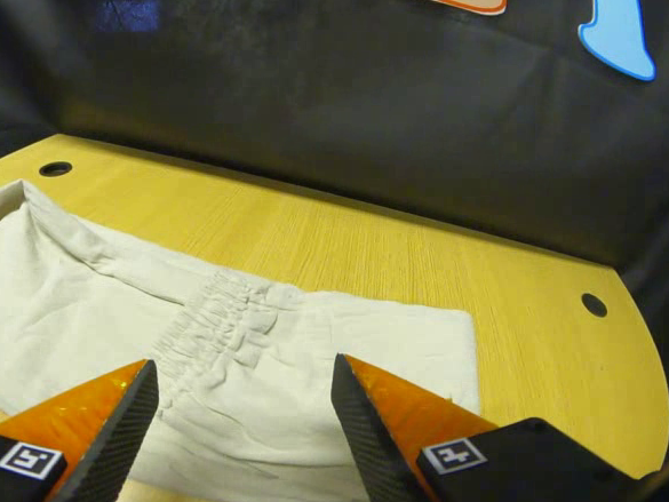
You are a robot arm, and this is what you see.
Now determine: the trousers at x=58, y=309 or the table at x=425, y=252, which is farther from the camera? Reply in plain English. Between the trousers at x=58, y=309 and the table at x=425, y=252, the one lying at greater depth is the table.
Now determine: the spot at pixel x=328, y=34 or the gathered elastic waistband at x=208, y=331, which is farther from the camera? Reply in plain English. Between the spot at pixel x=328, y=34 and the gathered elastic waistband at x=208, y=331, the one lying at greater depth is the spot at pixel x=328, y=34.
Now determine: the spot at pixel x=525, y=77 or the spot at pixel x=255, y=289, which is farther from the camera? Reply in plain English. Between the spot at pixel x=525, y=77 and the spot at pixel x=255, y=289, the one lying at greater depth is the spot at pixel x=525, y=77.
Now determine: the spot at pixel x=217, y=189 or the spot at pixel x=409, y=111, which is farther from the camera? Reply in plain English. Between the spot at pixel x=217, y=189 and the spot at pixel x=409, y=111, the one lying at greater depth is the spot at pixel x=217, y=189.
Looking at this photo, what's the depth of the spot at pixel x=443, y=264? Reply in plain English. The camera depth at the spot at pixel x=443, y=264 is 481 millimeters.
